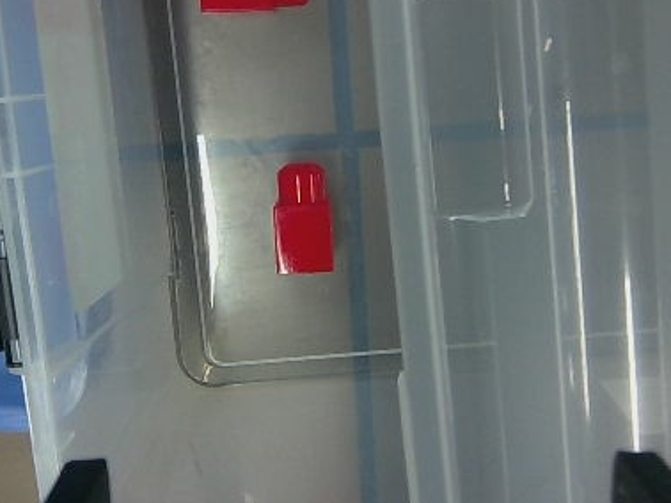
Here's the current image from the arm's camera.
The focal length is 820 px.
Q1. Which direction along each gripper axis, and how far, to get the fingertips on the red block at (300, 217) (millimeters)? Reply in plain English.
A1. I can touch the red block at (300, 217) with my fingertips by moving 10 mm left, 5 mm up and 276 mm forward.

